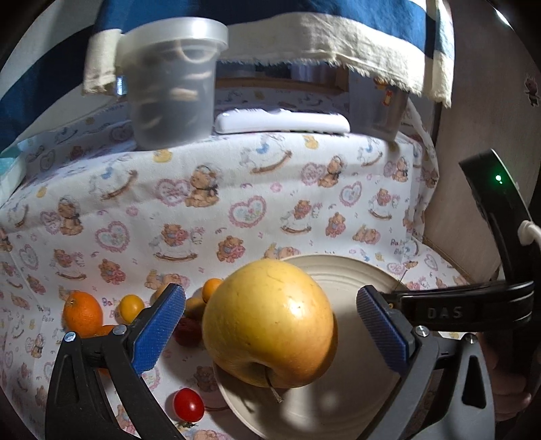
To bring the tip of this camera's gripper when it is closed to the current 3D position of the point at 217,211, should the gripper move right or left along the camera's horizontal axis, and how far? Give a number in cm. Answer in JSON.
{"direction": "left", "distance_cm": 4.6}

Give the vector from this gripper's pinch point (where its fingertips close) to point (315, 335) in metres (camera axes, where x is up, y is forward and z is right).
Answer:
(-0.023, -0.034, 0.024)

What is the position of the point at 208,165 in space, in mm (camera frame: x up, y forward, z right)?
(49, 158, -49)

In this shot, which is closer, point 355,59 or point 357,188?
point 355,59

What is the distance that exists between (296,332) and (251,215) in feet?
0.411

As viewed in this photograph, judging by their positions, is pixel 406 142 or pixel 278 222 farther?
pixel 406 142

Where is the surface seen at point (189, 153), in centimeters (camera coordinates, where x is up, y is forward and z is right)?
(5.7, 14.9, -6.3)

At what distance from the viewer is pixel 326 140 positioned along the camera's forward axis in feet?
0.627

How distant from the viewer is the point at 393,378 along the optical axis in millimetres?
122

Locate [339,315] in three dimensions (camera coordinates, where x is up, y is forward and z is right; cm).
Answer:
(-8.7, 18.1, 6.8)

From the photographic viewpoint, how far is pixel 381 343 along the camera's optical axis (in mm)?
71

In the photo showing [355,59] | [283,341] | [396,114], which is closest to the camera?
[283,341]

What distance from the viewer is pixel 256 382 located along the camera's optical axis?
107mm

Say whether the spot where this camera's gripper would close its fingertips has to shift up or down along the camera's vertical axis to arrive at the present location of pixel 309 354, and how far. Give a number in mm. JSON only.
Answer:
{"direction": "down", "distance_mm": 33}

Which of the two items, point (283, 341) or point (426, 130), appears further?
point (426, 130)

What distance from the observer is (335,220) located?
0.248m

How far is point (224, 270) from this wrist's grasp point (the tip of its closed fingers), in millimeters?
101

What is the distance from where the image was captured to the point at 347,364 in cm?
14.0

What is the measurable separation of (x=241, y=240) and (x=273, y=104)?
0.698 feet

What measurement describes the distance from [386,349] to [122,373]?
9.9 cm

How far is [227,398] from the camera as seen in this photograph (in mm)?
100

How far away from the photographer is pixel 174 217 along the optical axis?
0.547ft

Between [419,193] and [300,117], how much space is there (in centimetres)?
25.5

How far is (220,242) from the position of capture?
0.200 m

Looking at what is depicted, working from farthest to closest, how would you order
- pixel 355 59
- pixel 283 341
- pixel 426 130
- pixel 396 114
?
pixel 426 130 → pixel 396 114 → pixel 355 59 → pixel 283 341

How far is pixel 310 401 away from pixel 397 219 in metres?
0.260

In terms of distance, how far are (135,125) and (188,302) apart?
16.9 cm
